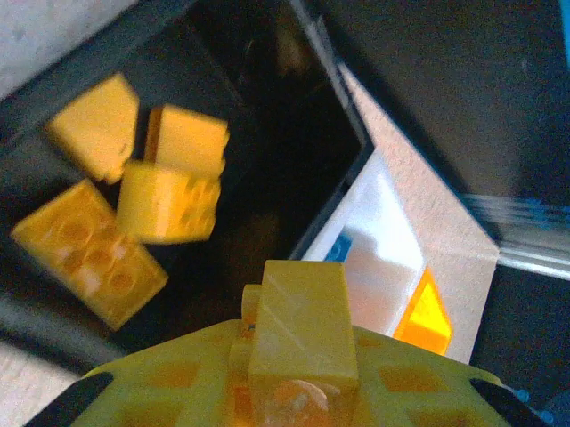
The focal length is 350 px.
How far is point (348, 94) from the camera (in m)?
0.17
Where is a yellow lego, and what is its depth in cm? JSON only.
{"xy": [72, 235], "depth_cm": 14.5}
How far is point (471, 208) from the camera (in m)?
0.55
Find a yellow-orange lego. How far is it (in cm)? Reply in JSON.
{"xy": [166, 205], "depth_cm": 15.5}
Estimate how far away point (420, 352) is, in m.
0.07
